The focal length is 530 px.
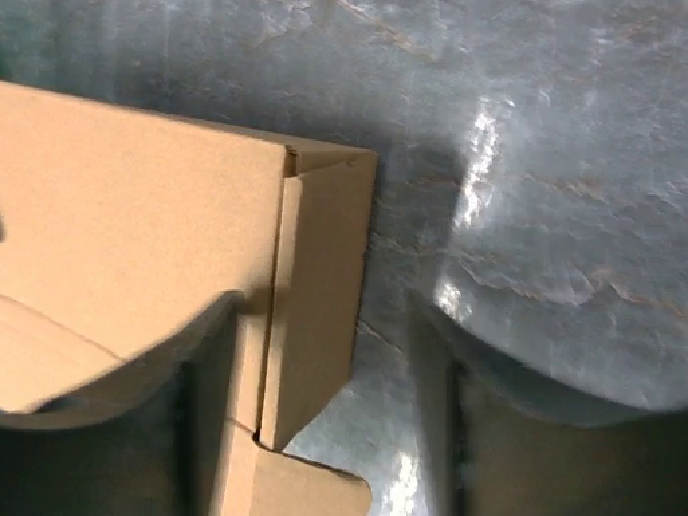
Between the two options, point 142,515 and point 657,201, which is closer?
point 142,515

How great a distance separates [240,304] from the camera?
142 millimetres

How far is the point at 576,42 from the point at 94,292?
0.562ft

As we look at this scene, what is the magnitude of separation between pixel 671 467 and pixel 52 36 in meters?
0.36

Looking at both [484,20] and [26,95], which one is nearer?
[484,20]

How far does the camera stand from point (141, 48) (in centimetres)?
25.0

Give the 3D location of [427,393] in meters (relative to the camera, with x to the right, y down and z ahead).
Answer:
(0.018, 0.029, 0.114)

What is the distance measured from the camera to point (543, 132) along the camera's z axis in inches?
5.72

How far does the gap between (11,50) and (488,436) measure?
0.40 meters

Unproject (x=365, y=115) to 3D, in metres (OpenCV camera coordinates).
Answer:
(0.007, -0.049, 0.179)

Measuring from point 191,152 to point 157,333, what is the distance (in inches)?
2.46

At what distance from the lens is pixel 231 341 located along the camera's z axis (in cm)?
12.8

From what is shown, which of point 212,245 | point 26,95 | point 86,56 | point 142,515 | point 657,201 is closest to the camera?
point 142,515

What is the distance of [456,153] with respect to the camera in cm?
16.2

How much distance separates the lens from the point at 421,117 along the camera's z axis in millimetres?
167

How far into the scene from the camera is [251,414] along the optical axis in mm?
159

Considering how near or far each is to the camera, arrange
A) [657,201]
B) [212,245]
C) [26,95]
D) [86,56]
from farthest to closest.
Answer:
[86,56]
[26,95]
[212,245]
[657,201]

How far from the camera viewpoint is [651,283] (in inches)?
5.37

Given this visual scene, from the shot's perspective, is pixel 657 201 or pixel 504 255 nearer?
pixel 657 201

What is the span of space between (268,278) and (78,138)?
0.09 metres

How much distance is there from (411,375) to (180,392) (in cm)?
11.6

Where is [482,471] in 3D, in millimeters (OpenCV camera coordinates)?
(19, 30, 75)

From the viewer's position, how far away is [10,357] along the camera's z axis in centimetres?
21.6
